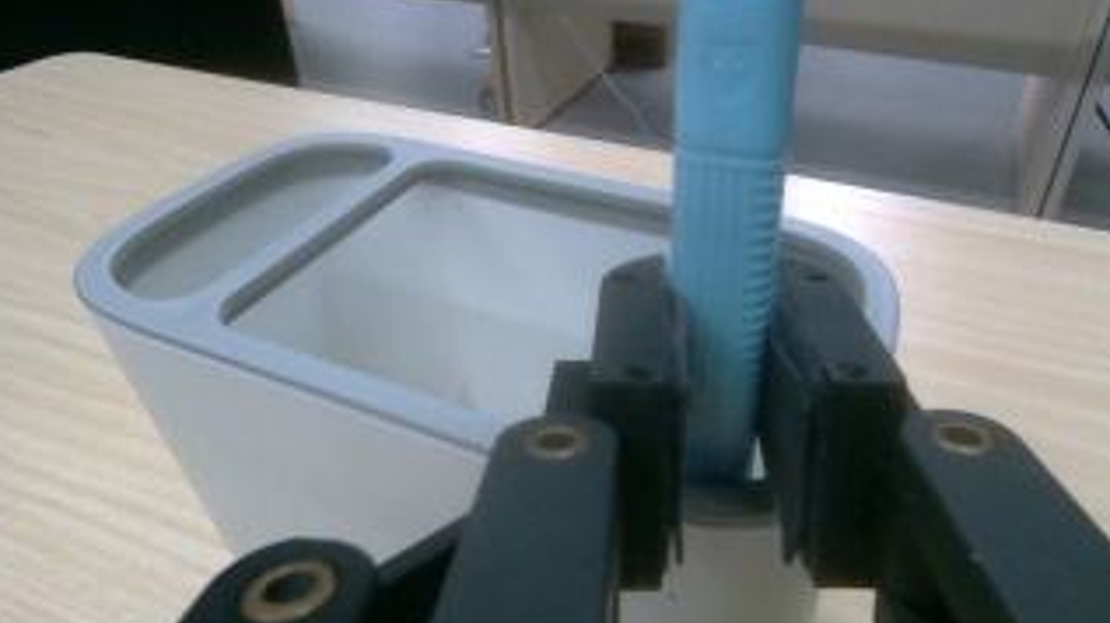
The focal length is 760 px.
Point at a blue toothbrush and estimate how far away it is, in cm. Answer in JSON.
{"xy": [737, 180], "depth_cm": 8.1}
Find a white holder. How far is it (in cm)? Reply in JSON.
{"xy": [250, 376], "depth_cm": 12.3}
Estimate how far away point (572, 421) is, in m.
0.071
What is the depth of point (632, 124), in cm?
185.9
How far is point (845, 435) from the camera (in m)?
0.073
